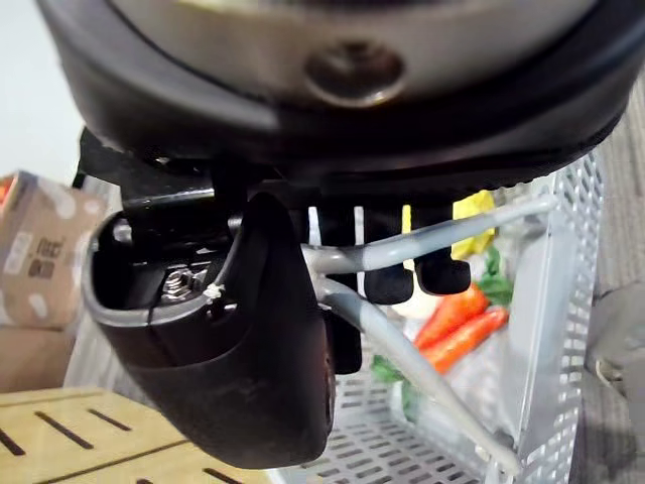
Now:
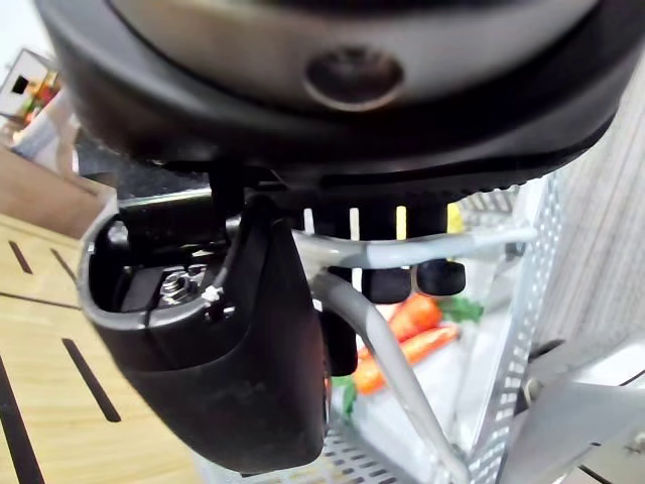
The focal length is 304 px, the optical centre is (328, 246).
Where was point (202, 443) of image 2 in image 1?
on the gripper
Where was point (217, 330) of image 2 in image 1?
on the gripper
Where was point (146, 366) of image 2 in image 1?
on the gripper
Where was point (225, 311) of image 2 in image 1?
on the gripper
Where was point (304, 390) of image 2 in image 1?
on the gripper
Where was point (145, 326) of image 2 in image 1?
on the gripper
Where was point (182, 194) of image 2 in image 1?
moved
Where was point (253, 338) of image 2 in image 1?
on the gripper
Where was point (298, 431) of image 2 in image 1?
on the gripper
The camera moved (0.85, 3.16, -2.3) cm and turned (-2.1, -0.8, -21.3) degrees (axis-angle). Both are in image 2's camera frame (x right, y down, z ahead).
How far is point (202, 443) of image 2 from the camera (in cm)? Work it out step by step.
Match in image 1: it moves with the camera, so can't triangulate
Depth by eye ≈ 6.6 cm
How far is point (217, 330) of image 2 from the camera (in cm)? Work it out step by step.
Match in image 1: it moves with the camera, so can't triangulate
Depth by eye ≈ 4.8 cm
